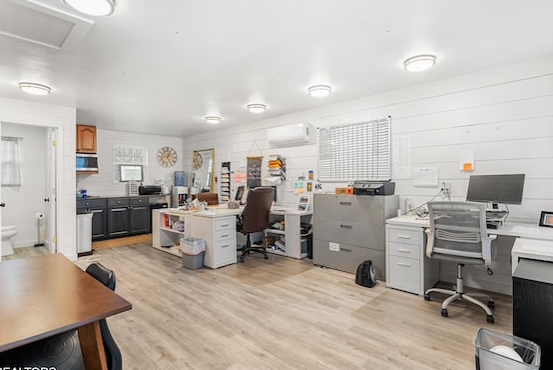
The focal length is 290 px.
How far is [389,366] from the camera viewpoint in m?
2.01

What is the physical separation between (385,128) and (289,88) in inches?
56.5

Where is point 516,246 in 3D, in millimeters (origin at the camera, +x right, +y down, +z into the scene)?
(1757, 448, 2112)

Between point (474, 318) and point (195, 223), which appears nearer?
point (474, 318)

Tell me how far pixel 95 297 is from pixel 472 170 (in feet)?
12.0

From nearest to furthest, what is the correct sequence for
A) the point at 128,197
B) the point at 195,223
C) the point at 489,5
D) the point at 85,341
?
the point at 85,341 → the point at 489,5 → the point at 195,223 → the point at 128,197

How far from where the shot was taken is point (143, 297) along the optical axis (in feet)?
10.7

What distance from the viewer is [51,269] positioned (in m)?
1.76

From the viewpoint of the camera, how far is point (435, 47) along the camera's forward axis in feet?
8.63

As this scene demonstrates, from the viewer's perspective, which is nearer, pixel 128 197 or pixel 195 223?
pixel 195 223

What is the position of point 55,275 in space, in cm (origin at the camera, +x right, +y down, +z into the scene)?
(-120, 49, 165)

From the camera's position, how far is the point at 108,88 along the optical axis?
152 inches

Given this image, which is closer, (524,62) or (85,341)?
(85,341)

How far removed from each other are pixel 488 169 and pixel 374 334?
2.21 meters

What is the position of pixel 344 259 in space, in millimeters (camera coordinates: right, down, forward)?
(926, 999, 3971)

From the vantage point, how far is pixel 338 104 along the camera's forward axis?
4.58 m

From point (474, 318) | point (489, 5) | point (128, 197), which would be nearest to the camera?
point (489, 5)

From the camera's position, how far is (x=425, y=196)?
3.67 m

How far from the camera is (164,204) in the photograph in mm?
7183

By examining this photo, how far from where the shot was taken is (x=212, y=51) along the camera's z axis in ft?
9.06

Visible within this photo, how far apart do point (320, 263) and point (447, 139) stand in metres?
2.31

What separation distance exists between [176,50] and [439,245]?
309cm

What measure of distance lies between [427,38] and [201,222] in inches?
140
